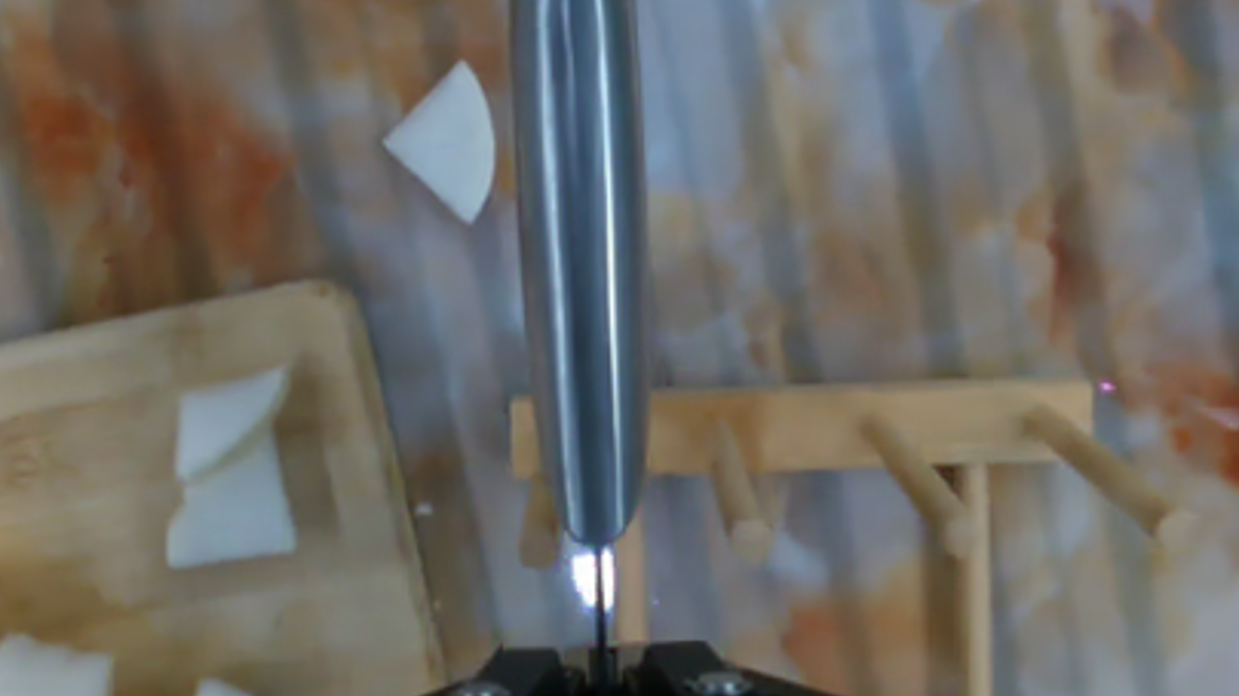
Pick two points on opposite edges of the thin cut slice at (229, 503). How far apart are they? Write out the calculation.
Actual span ≈ 2.9 cm
Edges: (177, 515), (285, 491)
Apparent span = √((285 − 177)² + (515 − 491)²) = 111 px
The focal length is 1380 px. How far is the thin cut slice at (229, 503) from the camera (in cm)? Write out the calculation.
Distance = focal length × actual span / apparent span = 1380 × 2.9 / 111 = 36.1 cm
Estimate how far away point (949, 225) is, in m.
0.382
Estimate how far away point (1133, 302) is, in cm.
38.5
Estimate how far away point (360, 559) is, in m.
0.376
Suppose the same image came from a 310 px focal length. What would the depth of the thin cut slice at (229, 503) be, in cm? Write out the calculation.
Distance = focal length × actual span / apparent span = 310 × 2.9 / 111 = 8.1 cm
